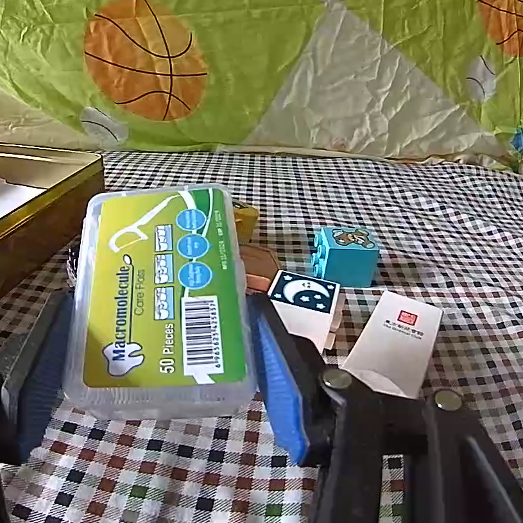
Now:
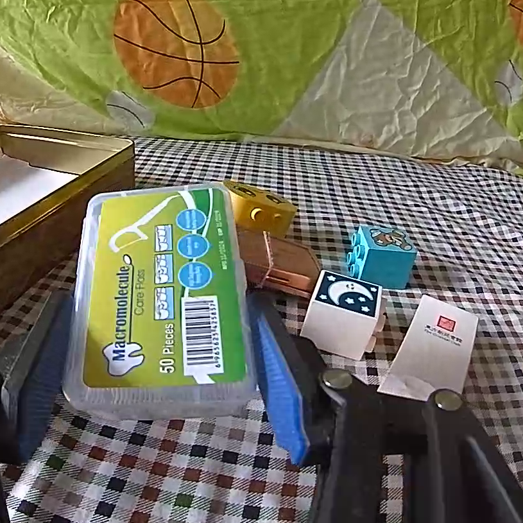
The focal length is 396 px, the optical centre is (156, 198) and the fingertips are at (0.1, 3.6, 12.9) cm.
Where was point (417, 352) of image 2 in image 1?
[374, 347]
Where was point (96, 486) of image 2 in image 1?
[87, 486]
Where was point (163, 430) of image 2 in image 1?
[150, 430]
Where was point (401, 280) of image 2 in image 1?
[365, 278]
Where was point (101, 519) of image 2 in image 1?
[92, 518]
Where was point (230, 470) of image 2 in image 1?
[216, 468]
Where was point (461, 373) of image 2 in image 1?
[421, 366]
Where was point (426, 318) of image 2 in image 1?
[386, 313]
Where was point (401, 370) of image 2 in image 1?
[356, 365]
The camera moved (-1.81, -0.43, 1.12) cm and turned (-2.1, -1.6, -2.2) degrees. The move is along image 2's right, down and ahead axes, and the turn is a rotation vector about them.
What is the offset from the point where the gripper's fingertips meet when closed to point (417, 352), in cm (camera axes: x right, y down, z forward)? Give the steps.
Match in image 1: (374, 347)
Lens distortion: too large to triangulate
Depth ≈ 14.8 cm
Right of the camera ≈ 12.4 cm
Down from the camera ≈ 7.3 cm
From the fingertips = (right, down, depth) - fingertips = (12.4, 7.3, 14.8) - (0.1, 3.6, 12.9) = (12.3, 3.7, 1.9) cm
If I closed now, would that point be between the fingertips? no
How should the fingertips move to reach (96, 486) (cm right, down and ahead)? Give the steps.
Match in image 1: (87, 486)
Lens distortion: too large to triangulate
Depth ≈ 12.3 cm
Right of the camera ≈ -2.3 cm
Down from the camera ≈ 11.2 cm
From the fingertips = (right, down, depth) - fingertips = (-2.3, 11.2, 12.3) - (0.1, 3.6, 12.9) = (-2.4, 7.6, -0.6) cm
If I closed now, would that point be between the fingertips? no
